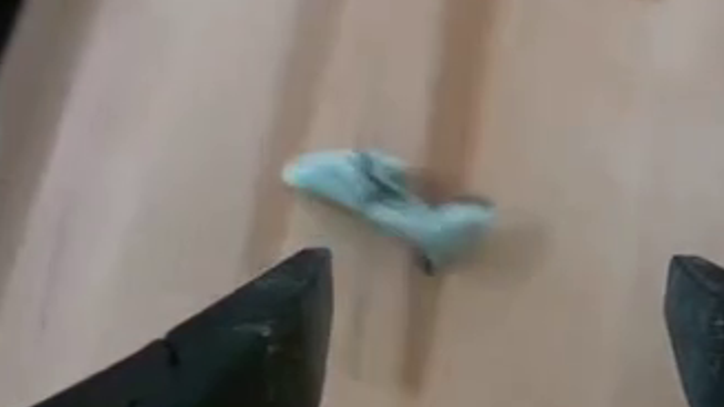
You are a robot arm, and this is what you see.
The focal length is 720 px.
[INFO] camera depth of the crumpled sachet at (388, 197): 7.5 inches
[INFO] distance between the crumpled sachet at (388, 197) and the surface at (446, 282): 1.1 inches
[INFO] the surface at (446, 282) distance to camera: 7.2 inches
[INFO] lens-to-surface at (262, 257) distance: 7.7 inches
